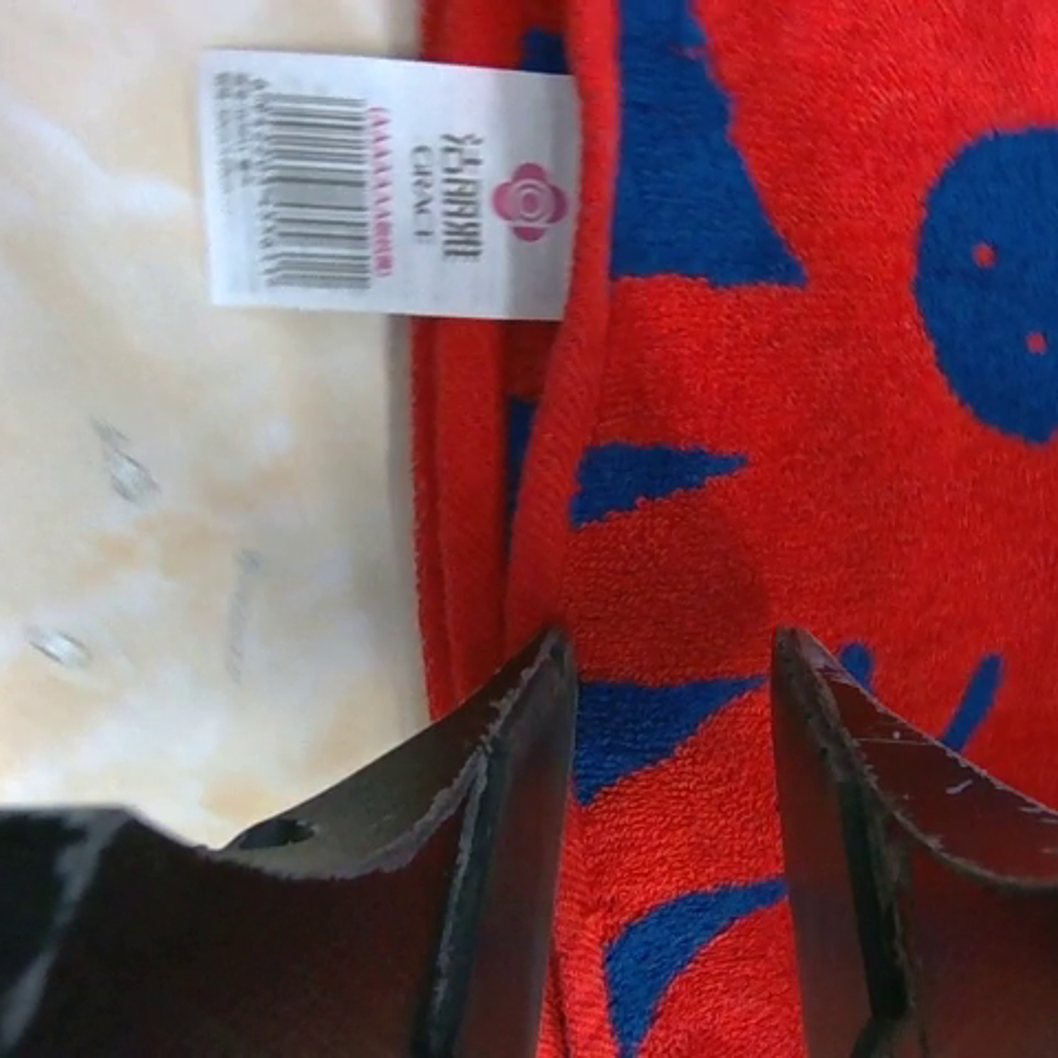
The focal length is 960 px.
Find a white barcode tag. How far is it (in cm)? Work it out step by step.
Position in the image: (389, 166)
Edge pixels: (203, 176), (573, 195)
Size in pixels = sqrt((573 - 203)**2 + (195 - 176)**2) = 370 px
Physical size ~ 4.6 cm
Depth = focal length * physical size / size in pixels = 960 * 4.6 / 370 = 11.9 cm
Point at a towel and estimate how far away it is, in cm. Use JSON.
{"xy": [812, 435], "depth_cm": 15.0}
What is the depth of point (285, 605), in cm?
13.4
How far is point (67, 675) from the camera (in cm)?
12.4
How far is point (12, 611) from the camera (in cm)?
11.9
